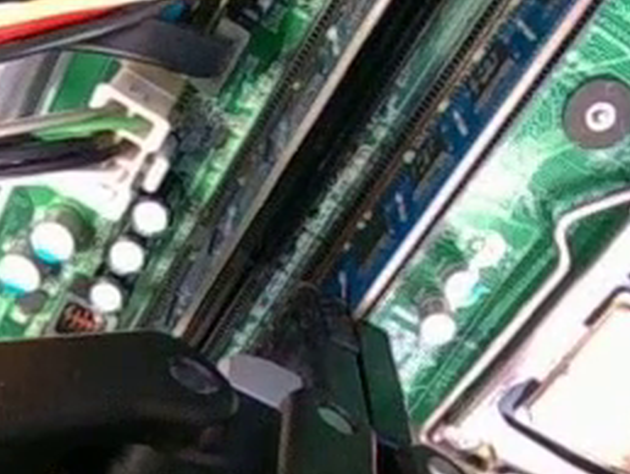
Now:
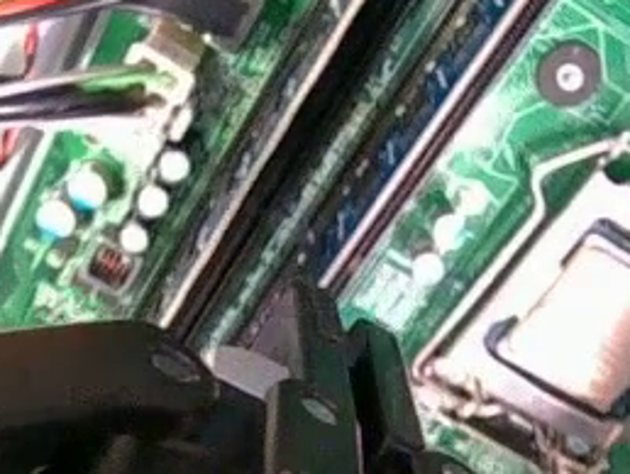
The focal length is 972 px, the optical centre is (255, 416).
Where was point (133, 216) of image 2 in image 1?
[104, 271]
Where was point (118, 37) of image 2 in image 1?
[83, 76]
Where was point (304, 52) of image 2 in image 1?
[298, 91]
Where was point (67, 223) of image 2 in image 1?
[31, 278]
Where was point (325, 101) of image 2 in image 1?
[324, 144]
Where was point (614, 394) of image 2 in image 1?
out of view
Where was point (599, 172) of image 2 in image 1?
out of view
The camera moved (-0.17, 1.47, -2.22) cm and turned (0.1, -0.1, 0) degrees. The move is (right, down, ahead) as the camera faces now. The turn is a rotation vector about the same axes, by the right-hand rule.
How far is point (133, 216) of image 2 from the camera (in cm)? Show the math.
Match in image 1: (104, 271)
Lens distortion: small
With the camera's turn undone = (104, 271) rotated by (-0.1, 0.1, 0) degrees = (106, 273)
Shift in y = 273 − 216 = 57 px
Pixels from centre = 273 − 416 = -143 px
Depth = (focal length × move down − pixels from centre × move ahead) / shift = (972 × 1.47 − (-143) × (-2.22)) / 57 = (1428.84 − 317.46) / 57 = 1111.38 / 57 = 19.5 cm
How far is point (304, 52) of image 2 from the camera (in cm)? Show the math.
Match in image 1: (298, 91)
Lens distortion: small
With the camera's turn undone = (298, 91) rotated by (-0.1, 0.1, 0) degrees = (300, 93)
Shift in y = 93 − 52 = 41 px
Pixels from centre = 93 − 416 = -323 px
Depth = (focal length × move down − pixels from centre × move ahead) / shift = (972 × 1.47 − (-323) × (-2.22)) / 41 = (1428.84 − 717.06) / 41 = 711.78 / 41 = 17.4 cm
